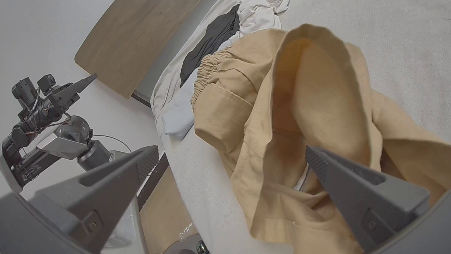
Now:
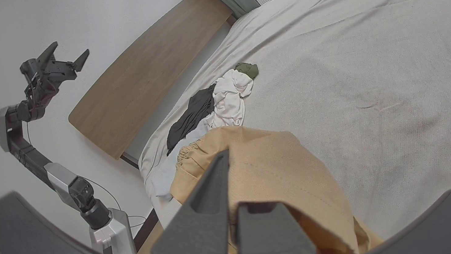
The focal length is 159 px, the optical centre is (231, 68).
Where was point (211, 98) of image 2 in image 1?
[235, 18]
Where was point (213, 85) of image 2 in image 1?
[237, 5]
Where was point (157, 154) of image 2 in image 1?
[169, 89]
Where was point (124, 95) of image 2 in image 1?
[134, 28]
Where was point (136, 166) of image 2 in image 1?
[148, 105]
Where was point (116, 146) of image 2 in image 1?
[126, 84]
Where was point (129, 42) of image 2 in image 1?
out of view
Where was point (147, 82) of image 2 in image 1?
[159, 13]
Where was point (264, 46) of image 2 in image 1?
out of view
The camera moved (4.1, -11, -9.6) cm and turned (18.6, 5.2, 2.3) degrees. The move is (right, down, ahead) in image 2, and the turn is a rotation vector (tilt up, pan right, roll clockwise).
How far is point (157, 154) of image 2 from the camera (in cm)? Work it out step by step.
Match in image 1: (169, 89)
Lens distortion: too large to triangulate
Depth by eye ≈ 67.9 cm
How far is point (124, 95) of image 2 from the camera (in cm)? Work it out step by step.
Match in image 1: (134, 28)
Lens distortion: too large to triangulate
Depth by eye ≈ 86.3 cm
